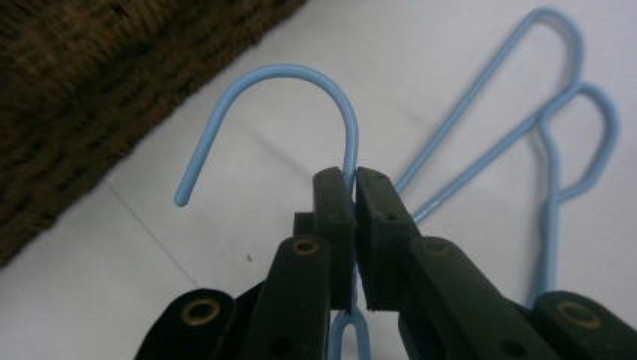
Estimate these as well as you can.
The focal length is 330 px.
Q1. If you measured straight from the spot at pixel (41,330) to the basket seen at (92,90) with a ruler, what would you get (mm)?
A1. The real-world distance between the spot at pixel (41,330) and the basket seen at (92,90) is approximately 119 millimetres.

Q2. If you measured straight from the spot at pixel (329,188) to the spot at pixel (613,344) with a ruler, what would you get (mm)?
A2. The real-world distance between the spot at pixel (329,188) and the spot at pixel (613,344) is approximately 65 millimetres.

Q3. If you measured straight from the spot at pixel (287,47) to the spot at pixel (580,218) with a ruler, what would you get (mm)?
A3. The real-world distance between the spot at pixel (287,47) and the spot at pixel (580,218) is approximately 175 millimetres.

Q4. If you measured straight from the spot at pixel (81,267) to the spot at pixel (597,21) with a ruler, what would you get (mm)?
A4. The real-world distance between the spot at pixel (81,267) and the spot at pixel (597,21) is approximately 305 millimetres.

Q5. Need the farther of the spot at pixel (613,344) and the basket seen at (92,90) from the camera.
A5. Between the spot at pixel (613,344) and the basket seen at (92,90), the more distant from the lens is the basket seen at (92,90).

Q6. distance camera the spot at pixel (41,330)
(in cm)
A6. In camera coordinates, the spot at pixel (41,330) has a depth of 15.7 centimetres.

